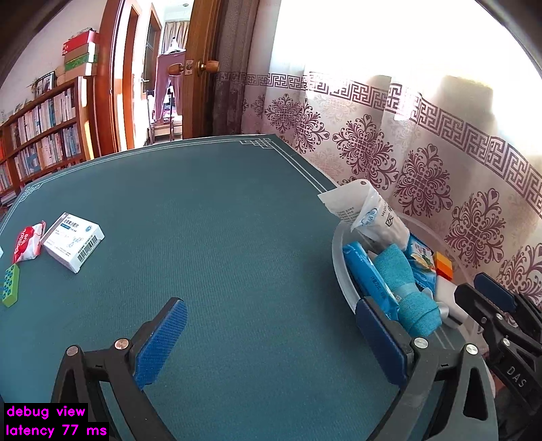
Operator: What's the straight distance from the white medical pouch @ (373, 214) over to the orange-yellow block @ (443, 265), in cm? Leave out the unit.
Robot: 14.3
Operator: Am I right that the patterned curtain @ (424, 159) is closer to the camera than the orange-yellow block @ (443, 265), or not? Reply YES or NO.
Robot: NO
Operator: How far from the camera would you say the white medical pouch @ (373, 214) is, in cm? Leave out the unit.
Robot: 18.3
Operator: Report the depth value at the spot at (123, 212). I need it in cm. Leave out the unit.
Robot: 23.8
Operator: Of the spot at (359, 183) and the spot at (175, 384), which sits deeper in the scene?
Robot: spot at (359, 183)
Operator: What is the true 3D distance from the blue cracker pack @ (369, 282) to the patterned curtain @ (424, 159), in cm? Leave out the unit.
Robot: 27.9
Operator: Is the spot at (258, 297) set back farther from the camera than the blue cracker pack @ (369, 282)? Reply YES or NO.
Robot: YES
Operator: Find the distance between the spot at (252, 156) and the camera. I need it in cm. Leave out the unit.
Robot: 40.5
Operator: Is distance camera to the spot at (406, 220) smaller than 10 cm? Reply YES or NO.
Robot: NO
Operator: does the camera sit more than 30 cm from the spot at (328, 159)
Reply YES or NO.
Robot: YES
